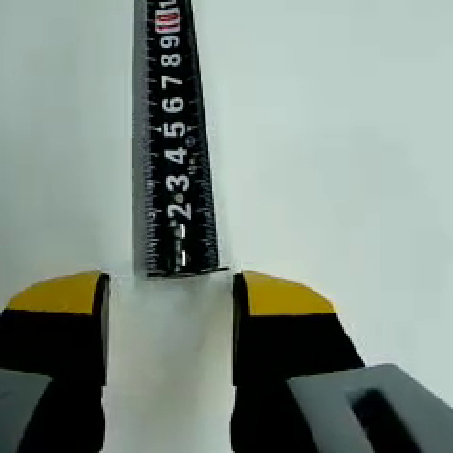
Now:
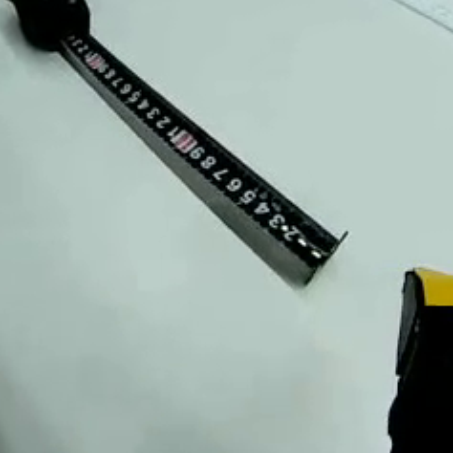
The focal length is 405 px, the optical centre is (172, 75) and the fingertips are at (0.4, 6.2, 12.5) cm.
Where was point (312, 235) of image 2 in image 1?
[197, 233]
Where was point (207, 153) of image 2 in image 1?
[177, 49]
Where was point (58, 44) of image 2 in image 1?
out of view
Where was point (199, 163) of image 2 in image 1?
[161, 55]
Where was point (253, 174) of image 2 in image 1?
[200, 110]
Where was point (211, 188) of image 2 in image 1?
[145, 92]
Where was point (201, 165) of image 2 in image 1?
[160, 59]
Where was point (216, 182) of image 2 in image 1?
[157, 90]
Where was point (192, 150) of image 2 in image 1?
[167, 35]
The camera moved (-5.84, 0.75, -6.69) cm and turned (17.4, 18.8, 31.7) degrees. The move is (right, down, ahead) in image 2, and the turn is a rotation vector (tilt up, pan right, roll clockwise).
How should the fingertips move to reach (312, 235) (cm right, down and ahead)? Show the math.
In image 1: (197, 233)
Lens distortion: too large to triangulate
Estimated depth ≈ 17.3 cm
Right of the camera ≈ 6.6 cm
Down from the camera ≈ 7.6 cm
Offset = (right, down, depth) - fingertips = (6.6, 7.6, 17.3) - (0.4, 6.2, 12.5) = (6.2, 1.4, 4.8) cm
Is that point where the fingertips would close? no
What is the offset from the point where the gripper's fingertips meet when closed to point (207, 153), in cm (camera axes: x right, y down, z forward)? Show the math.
In image 1: (177, 49)
Lens distortion: small
Without the rotation = (177, 49) rotated by (-17.4, -18.8, -31.7) degrees = (64, 210)
Disparity in x = 64 - 207 = -143 px
Pixels from centre = 64 - 172 = -108 px
Depth = (focal length * move right - pixels from centre * move ahead) / disparity = (405 * (-5.84) - (-108) * (-6.69)) / (-143) = (-2365.2 - 722.52) / (-143) = -3087.72 / (-143) = 21.6 cm
Right of the camera = (x - centre x) * depth / focal length = (207 - 172) * 21.6 / 405 = 1.9 cm
Down from the camera = (y - centre y) * depth / focal length = (153 - 75) * 21.6 / 405 = 4.2 cm
Offset = (right, down, depth) - fingertips = (1.9, 4.2, 21.6) - (0.4, 6.2, 12.5) = (1.5, -2.0, 9.1) cm
Is that point where the fingertips would close? no
